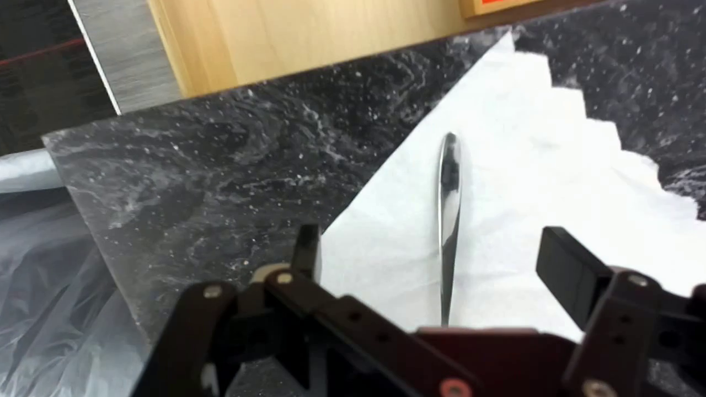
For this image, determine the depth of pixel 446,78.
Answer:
20.3 cm
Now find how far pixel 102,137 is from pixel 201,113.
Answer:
6.4 cm
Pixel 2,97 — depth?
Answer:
117.0 cm
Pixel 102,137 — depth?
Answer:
23.4 cm
